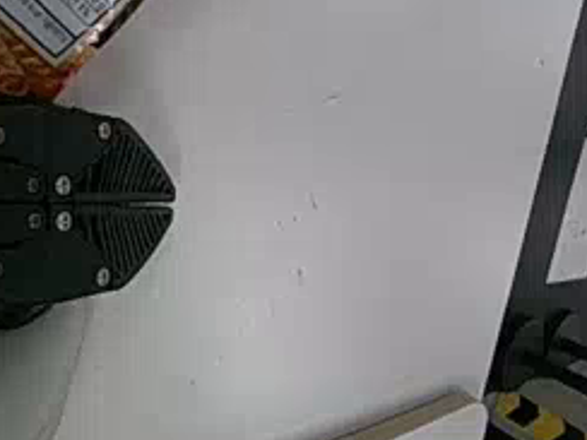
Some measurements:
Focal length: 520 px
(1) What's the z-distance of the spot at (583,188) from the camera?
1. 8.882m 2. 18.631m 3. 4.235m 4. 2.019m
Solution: 4
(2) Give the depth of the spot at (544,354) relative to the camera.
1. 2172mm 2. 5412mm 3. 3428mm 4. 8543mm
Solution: 1
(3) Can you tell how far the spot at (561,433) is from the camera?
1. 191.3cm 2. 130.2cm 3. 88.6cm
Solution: 1
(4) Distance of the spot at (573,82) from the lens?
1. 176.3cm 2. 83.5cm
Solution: 1
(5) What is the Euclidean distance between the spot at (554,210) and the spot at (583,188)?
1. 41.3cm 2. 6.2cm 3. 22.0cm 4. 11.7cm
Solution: 3
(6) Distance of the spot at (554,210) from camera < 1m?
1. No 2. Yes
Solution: 1
